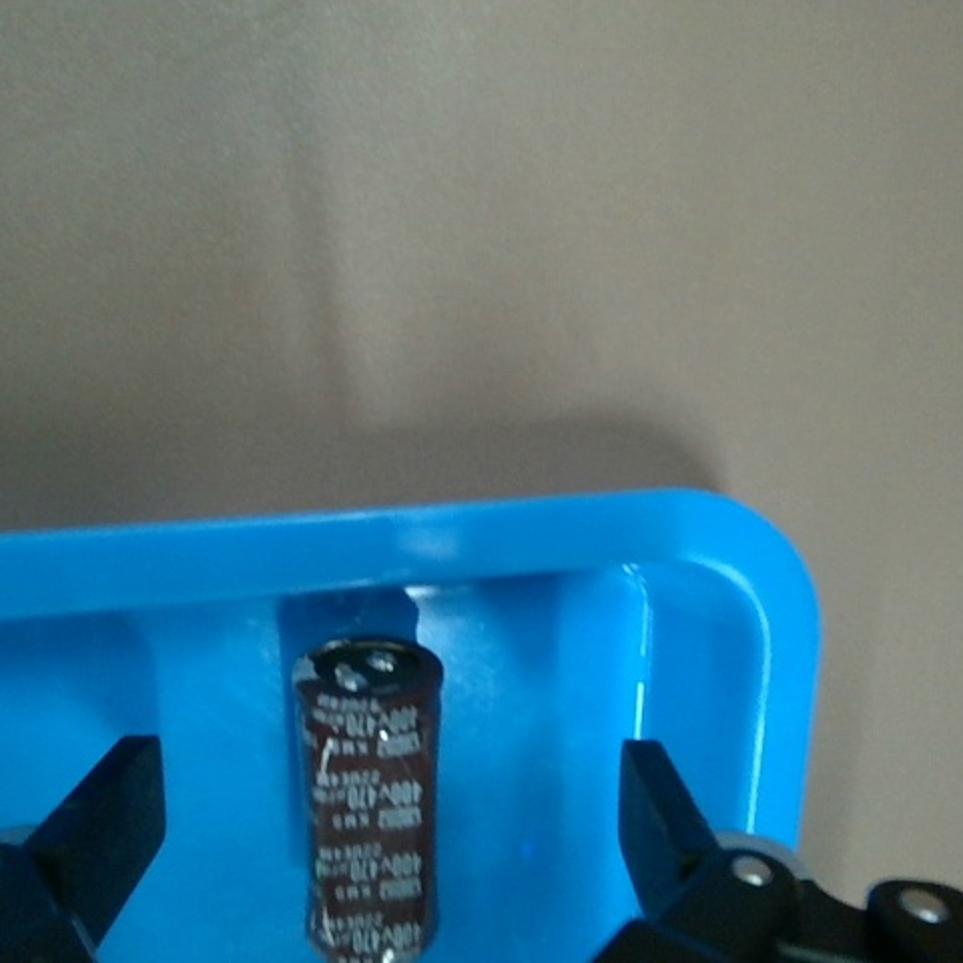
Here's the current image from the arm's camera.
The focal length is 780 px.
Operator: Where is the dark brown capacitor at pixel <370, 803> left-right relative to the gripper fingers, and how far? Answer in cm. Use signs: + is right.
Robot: -0.3
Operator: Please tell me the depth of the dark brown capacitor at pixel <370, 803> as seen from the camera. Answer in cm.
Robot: 14.6
